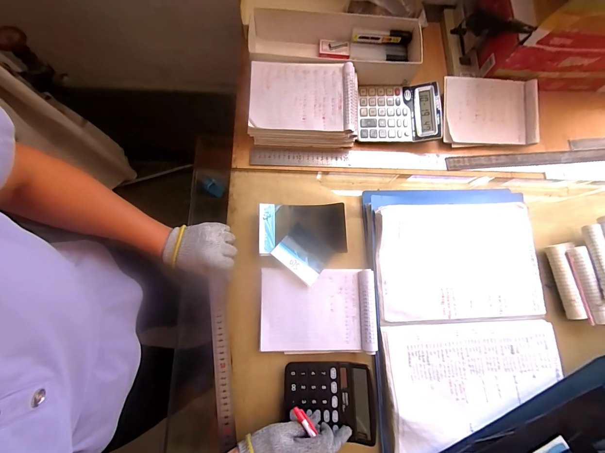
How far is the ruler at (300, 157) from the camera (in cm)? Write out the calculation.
Edge pixels: (249, 156), (349, 159)
Real span ≈ 20.6 cm
Span in pixels = √((349 − 249)² + (159 − 156)²) = 100 px
Focal length ≈ 280 px
Depth = focal length × real span / span in pixels = 280 × 20.6 / 100 = 57.7 cm
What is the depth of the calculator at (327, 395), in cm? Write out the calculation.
Edge pixels: (282, 403), (374, 403)
Real span ≈ 15.0 cm
Span in pixels = 374 − 282 = 92 px
Depth = focal length × real span / span in pixels = 280 × 15.0 / 92 = 45.7 cm
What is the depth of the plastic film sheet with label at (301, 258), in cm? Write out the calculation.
Edge pixels: (284, 237), (322, 270)
Real span ≈ 9.5 cm
Span in pixels = √((322 − 284)² + (270 − 237)²) = 50 px
Depth = focal length × real span / span in pixels = 280 × 9.5 / 50 = 53.2 cm
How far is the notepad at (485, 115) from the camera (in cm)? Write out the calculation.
Edge pixels: (443, 111), (538, 111)
Real span ≈ 19.9 cm
Span in pixels = 538 − 443 = 95 px
Depth = focal length × real span / span in pixels = 280 × 19.9 / 95 = 58.7 cm
